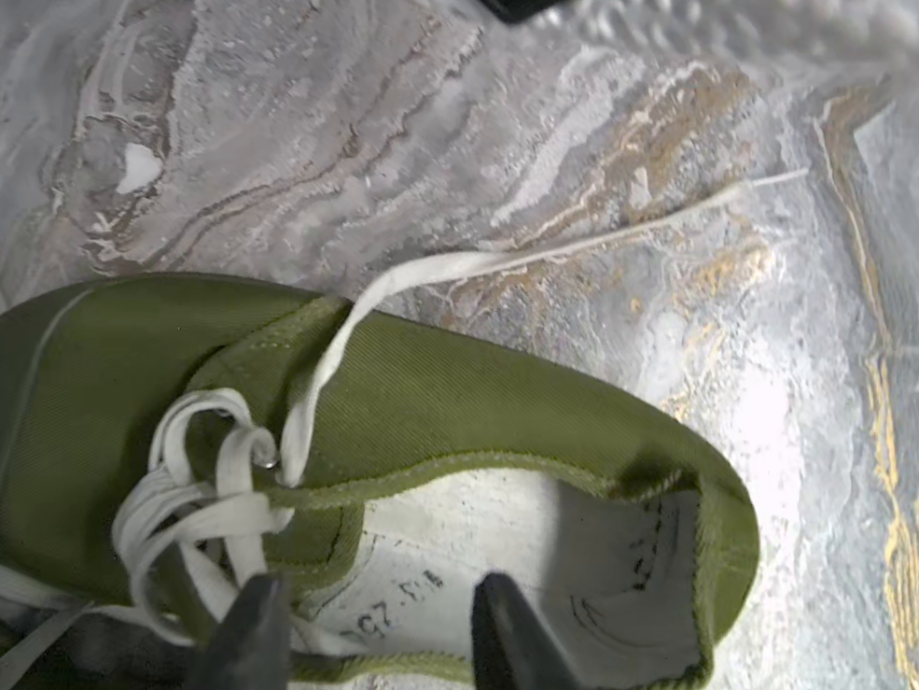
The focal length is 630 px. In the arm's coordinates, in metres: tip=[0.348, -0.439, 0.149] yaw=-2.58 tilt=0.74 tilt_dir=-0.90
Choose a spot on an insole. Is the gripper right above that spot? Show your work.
Insole: pixel (420, 577)
Where the gripper would land: (424, 519)
Gap right in the image ~ -0.002 m
Gap up in the image ~ -0.016 m
Image right, in the arm's axes = (cos(yaw), sin(yaw)) = (cos(-2.58), sin(-2.58)) = (-0.846, -0.533)
Image up, in the arm's axes = (-sin(yaw), cos(yaw)) = (0.533, -0.846)
Move = gap right * image right + gap up * image up = -0.002 * (-0.846, -0.533) + (-0.016) * (0.533, -0.846) = (-0.007, 0.015) m
New position = tip + move = (0.348, -0.439) + (-0.007, 0.015) = (0.341, -0.424) m
Length of the move = sqrt((-0.007)**2 + 0.015**2) = 0.017 m
Lined up (within 0.02 m)? 0.017 < 0.02, so yes
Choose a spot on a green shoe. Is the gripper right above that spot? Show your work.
Green shoe: pixel (457, 460)
Where the gripper would land: (424, 519)
Gap right in the image ~ 0.012 m
Gap up in the image ~ 0.019 m
Image right, in the arm's axes = (cos(yaw), sin(yaw)) = (cos(-2.58), sin(-2.58)) = (-0.846, -0.533)
Image up, in the arm's axes = (-sin(yaw), cos(yaw)) = (0.533, -0.846)
Move = gap right * image right + gap up * image up = 0.012 * (-0.846, -0.533) + 0.019 * (0.533, -0.846) = (0.000, -0.022) m
New position = tip + move = (0.348, -0.439) + (0.000, -0.022) = (0.348, -0.461) m
Length of the move = sqrt(0.000**2 + (-0.022)**2) = 0.022 m
Lined up (within 0.02 m)? 0.022 >= 0.02, so no
